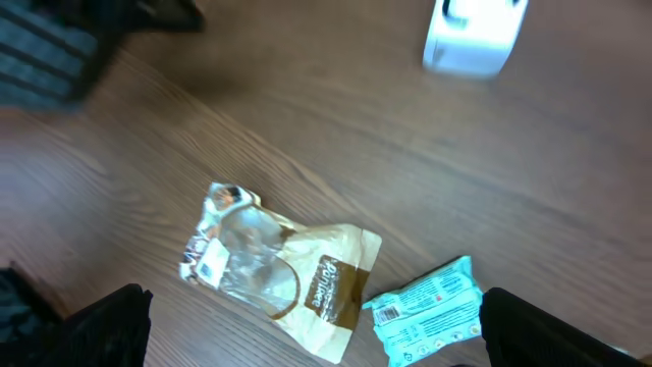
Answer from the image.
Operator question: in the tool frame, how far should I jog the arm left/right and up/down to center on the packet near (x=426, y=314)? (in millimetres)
It's 109 millimetres to the right and 204 millimetres down in the gripper's frame.
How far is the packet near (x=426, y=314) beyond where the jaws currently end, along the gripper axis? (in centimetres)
Estimated 19.1 centimetres.
